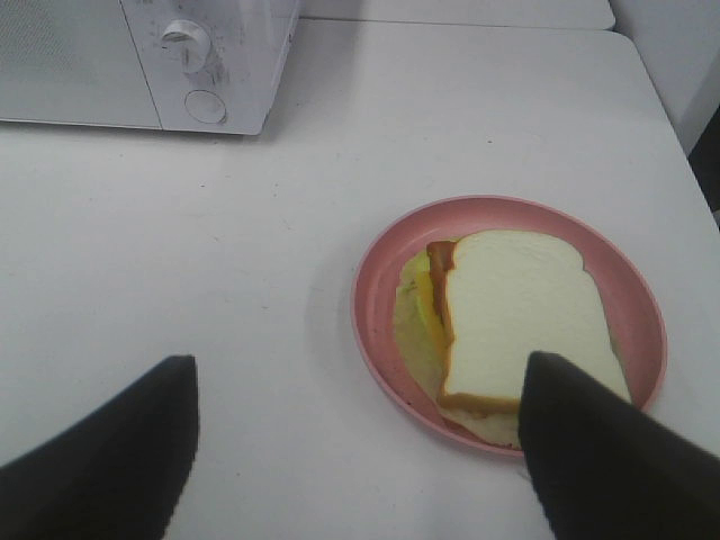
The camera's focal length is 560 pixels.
The camera is separated from the sandwich near (x=512, y=316) by 35.9 cm.
A straight line from the round pink plate near (x=377, y=297) to the sandwich near (x=512, y=316) would be 10.2 cm long.
The estimated depth of the point at (x=253, y=284) from the camera is 43.6 cm.
Of the point at (x=658, y=136) and the round pink plate near (x=377, y=297), the camera is farther from the point at (x=658, y=136).
